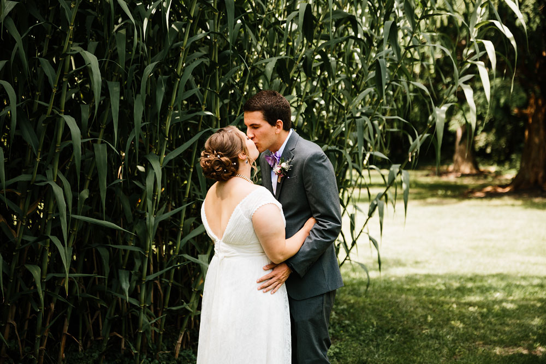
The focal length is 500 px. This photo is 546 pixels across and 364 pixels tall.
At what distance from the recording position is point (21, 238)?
236 centimetres

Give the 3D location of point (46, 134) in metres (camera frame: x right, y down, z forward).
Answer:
(-1.21, -0.25, 2.67)

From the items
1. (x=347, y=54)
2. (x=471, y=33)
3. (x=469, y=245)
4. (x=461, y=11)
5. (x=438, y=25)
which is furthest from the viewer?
(x=461, y=11)

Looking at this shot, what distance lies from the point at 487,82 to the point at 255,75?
130 centimetres

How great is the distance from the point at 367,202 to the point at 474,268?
249 inches

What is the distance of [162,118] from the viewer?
2734 millimetres

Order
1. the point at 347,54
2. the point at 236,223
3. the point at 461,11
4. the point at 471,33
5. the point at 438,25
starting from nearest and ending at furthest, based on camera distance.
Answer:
the point at 236,223 < the point at 471,33 < the point at 347,54 < the point at 438,25 < the point at 461,11

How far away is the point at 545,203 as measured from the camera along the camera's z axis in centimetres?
1097

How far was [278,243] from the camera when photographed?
76.1 inches

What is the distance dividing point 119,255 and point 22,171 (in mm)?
701

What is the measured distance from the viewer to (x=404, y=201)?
285 centimetres

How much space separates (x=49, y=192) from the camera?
2361 mm

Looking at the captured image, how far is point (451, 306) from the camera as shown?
4.68 m

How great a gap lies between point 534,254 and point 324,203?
5752 mm

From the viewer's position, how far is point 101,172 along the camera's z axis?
220 cm

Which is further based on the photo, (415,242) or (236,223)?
(415,242)

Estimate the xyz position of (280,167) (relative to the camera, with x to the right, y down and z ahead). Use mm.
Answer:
(32, -62, 2180)

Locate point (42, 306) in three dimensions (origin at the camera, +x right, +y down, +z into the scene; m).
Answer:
(-1.09, 0.59, 2.38)

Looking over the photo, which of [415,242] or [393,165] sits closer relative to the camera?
[393,165]

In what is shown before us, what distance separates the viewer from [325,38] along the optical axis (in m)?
3.02

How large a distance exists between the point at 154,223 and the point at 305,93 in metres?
1.13

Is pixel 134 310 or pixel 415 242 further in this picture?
pixel 415 242

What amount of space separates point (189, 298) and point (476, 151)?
24.3 metres
